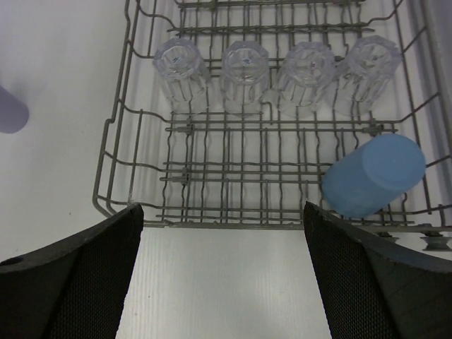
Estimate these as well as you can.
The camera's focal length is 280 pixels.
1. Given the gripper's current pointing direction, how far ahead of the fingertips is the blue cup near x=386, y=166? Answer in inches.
Approximately 3.8 in.
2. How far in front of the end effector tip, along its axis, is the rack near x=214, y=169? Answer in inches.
Approximately 7.7 in.
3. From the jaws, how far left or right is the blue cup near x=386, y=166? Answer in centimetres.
16.3 cm right.
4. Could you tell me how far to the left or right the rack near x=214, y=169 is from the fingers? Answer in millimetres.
13 mm left.
